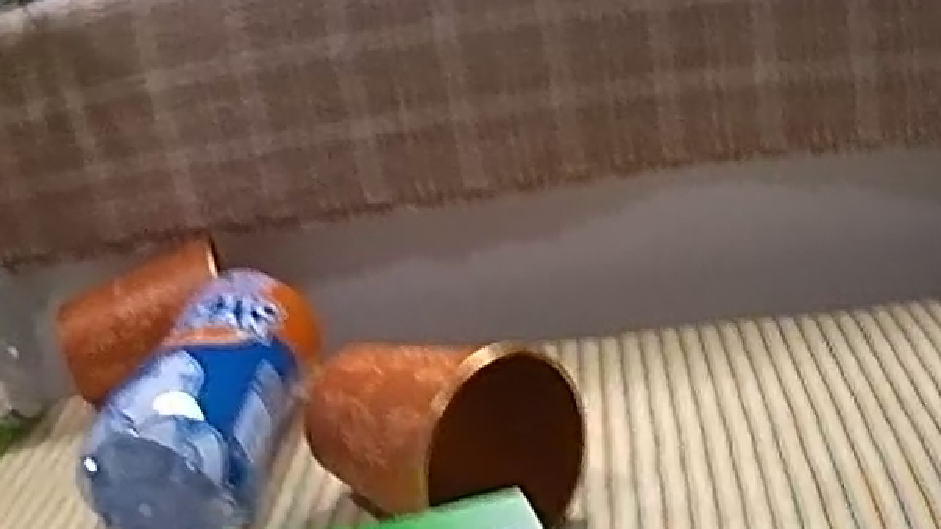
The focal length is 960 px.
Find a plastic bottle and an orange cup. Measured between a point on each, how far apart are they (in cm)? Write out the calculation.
Plastic bottle: at (178, 442), depth ≈ 28.8 cm
Orange cup: at (420, 428), depth ≈ 27.7 cm
Gap across the image ≈ 8.5 cm
Depth gap = 28.8 - 27.7 = 1.1 cm
Straight-line distance = sqrt(gap across the image^2 + depth gap^2) = sqrt(8.5^2 + 1.1^2) = 8.6 cm
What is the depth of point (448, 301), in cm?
46.8
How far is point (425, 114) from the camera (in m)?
0.43
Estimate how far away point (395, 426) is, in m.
0.29
